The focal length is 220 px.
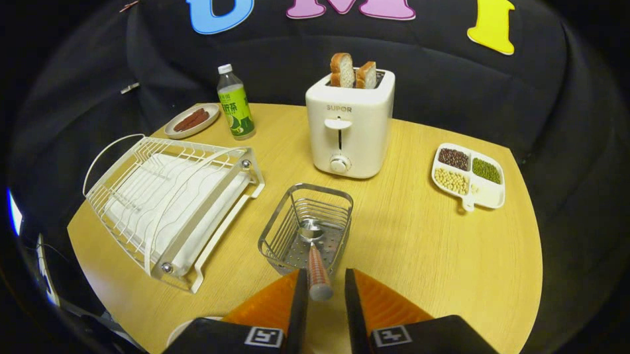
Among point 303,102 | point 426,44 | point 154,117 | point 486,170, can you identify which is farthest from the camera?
point 154,117

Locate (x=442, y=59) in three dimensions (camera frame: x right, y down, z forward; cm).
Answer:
(31.9, -35.9, 40.8)

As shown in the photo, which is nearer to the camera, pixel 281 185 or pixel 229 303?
pixel 229 303

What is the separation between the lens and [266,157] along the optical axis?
0.430m

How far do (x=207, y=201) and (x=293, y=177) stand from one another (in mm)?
166

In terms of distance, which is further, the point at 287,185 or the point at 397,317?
the point at 287,185

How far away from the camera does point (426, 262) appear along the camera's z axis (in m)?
0.233

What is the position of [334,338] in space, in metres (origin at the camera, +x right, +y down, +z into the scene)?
(0.018, 0.203, 0.174)

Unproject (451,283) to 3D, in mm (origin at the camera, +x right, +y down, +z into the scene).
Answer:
(171, 153, 202)

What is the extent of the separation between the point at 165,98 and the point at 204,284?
1.012m

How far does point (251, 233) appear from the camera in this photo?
11.70 inches

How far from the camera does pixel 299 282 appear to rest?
0.120 metres

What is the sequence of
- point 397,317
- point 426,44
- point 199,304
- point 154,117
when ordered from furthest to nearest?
point 154,117 → point 426,44 → point 199,304 → point 397,317

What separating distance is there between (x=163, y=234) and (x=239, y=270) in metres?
0.164

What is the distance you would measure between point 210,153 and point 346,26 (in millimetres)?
492

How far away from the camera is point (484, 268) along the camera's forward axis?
0.204 metres

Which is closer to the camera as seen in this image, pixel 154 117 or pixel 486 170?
pixel 486 170

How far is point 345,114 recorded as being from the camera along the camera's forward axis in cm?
27.5

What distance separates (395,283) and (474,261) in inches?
4.89

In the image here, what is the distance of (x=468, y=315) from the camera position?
15.8 centimetres

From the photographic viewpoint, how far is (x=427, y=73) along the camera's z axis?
45.5 cm

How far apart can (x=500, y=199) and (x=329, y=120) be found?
329mm

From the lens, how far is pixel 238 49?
21.84 inches
